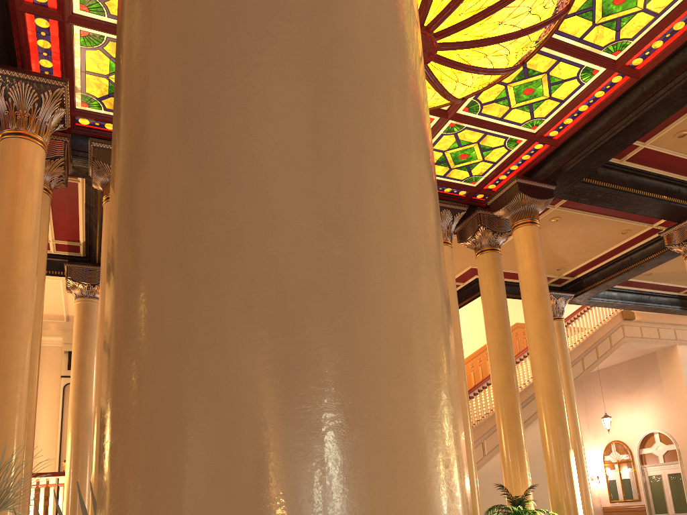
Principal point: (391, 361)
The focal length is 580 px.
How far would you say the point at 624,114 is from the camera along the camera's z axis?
21.4 ft

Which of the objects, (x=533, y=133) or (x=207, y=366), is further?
(x=533, y=133)

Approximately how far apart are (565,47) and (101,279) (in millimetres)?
5097

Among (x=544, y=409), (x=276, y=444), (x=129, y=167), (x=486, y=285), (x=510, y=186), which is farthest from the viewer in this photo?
(x=486, y=285)

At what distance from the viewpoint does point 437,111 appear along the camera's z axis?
21.1ft

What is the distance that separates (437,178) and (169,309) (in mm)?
7758

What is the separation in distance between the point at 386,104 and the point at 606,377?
19.7 meters

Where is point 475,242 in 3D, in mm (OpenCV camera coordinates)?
(1201, -1697, 8314)

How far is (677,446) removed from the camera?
16504 millimetres

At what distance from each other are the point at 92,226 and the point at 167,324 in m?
8.80

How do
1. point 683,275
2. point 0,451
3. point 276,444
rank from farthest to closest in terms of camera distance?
point 683,275
point 0,451
point 276,444

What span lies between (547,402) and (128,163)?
679 centimetres

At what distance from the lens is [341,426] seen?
440 mm

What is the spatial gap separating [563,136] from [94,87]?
517 cm

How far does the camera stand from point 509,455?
24.7 feet

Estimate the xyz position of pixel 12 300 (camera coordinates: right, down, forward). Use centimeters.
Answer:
(-301, -49, 464)

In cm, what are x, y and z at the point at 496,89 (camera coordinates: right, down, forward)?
(109, -289, 619)

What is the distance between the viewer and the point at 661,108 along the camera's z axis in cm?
630

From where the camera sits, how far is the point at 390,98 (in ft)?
1.82

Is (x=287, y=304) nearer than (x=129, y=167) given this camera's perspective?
Yes

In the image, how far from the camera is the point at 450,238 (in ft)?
26.1

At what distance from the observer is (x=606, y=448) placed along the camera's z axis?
18769 millimetres

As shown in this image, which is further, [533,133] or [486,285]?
[486,285]
